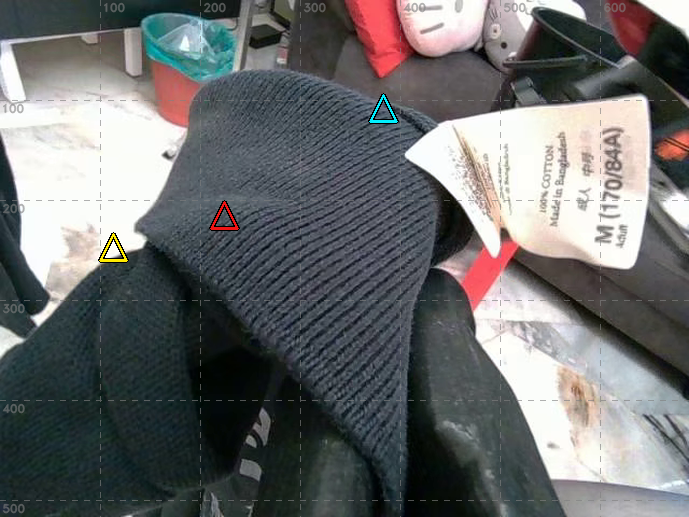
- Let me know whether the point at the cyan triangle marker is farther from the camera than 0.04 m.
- yes
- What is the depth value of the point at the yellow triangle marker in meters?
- 0.928 m
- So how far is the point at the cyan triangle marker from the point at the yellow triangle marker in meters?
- 0.988 m
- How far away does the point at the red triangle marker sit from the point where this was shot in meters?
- 0.067 m
